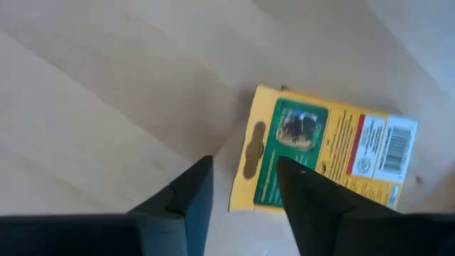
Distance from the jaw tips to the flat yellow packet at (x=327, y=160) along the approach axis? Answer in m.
about 0.018 m
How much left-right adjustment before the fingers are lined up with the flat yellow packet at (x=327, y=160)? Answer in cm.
right: 4.5 cm
